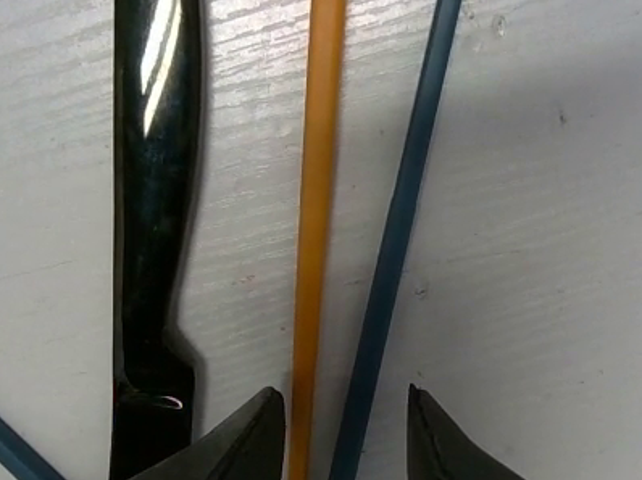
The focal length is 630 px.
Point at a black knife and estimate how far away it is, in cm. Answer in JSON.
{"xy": [157, 15], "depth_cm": 12.2}
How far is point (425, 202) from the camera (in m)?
0.139
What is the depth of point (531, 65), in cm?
12.9
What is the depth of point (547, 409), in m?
0.157
